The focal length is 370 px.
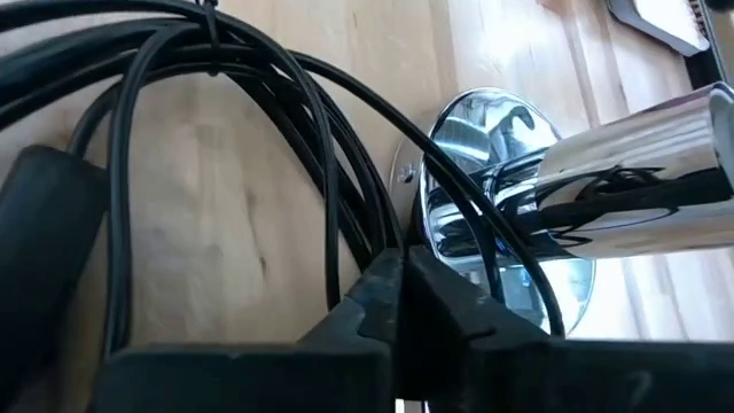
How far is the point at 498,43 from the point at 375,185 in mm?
128

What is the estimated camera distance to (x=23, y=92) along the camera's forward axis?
0.079m

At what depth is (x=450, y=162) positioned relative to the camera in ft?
0.398

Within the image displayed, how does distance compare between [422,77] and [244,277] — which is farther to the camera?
[422,77]

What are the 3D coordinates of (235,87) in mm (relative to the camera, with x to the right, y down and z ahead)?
(-40, -36, 114)

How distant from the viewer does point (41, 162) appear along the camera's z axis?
0.076m

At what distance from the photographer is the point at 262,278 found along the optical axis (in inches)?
4.11

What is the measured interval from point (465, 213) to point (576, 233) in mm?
34

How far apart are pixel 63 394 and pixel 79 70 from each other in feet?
0.238

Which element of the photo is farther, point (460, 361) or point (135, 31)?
point (135, 31)

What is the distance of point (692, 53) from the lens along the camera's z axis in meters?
0.345

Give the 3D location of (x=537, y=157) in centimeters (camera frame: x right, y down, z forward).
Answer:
(5.6, -1.6, 12.3)

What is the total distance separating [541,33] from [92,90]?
22.7cm

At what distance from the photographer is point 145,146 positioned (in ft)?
0.318

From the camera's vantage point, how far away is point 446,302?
0.071 metres

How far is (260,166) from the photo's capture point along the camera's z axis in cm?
11.1
